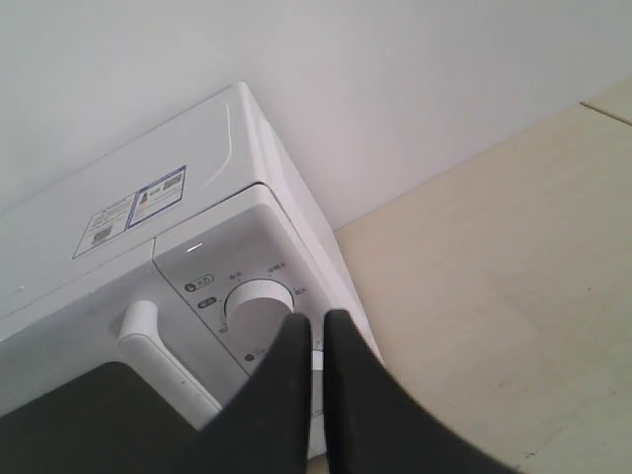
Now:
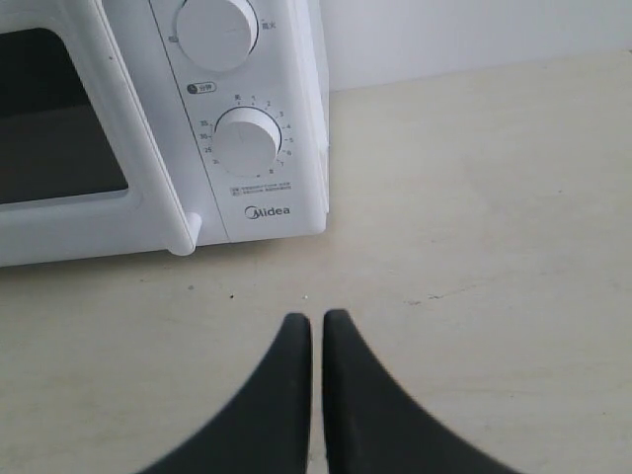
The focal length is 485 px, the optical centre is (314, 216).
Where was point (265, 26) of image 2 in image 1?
[297, 292]
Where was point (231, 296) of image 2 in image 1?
out of view
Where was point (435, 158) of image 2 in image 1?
[461, 281]
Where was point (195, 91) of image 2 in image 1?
[252, 358]
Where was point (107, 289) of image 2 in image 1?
out of view
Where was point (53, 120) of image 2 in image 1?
[135, 425]
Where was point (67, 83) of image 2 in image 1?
[141, 394]
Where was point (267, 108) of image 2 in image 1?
[317, 346]
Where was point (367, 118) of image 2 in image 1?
[380, 253]
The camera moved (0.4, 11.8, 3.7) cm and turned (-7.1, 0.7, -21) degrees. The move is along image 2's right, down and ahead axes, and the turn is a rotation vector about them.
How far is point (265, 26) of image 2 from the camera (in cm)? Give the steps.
In image 1: (297, 292)
Lens distortion: small
Corrected for the turn = (297, 292) rotated by (7.1, -0.7, 21) degrees = (276, 221)
Disparity in y = 221 - 26 = 195 px
Pixels from centre = 221 - 216 = 5 px
Depth = (focal length * move down - pixels from centre * move ahead) / disparity = (485 * 11.8 - 5 * 3.7) / 195 = (5723 - 18.5) / 195 = 5704.5 / 195 = 29.3 cm
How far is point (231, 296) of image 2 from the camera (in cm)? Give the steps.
In image 1: out of view, so can't triangulate
Depth: about 38.5 cm
